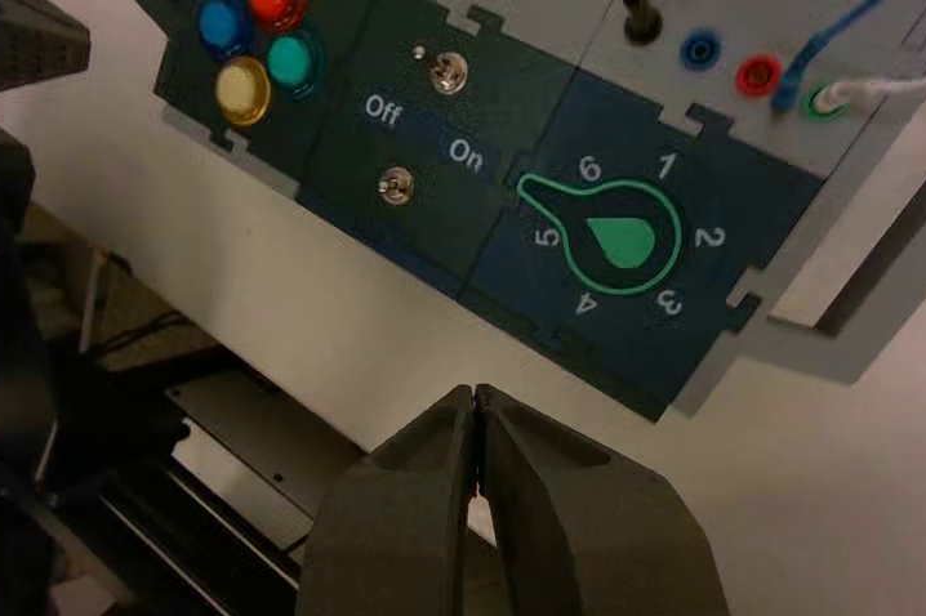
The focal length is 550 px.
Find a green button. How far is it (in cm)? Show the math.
Location: (623, 235)
Opposite edges: (599, 243), (654, 243)
Apparent size = 654 - 599 = 55 px
Actual size ~ 1.9 cm
Depth = focal length * actual size / apparent size = 550 * 1.9 / 55 = 19.0 cm
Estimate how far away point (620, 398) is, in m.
0.227
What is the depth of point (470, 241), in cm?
24.3
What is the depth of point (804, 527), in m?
0.285
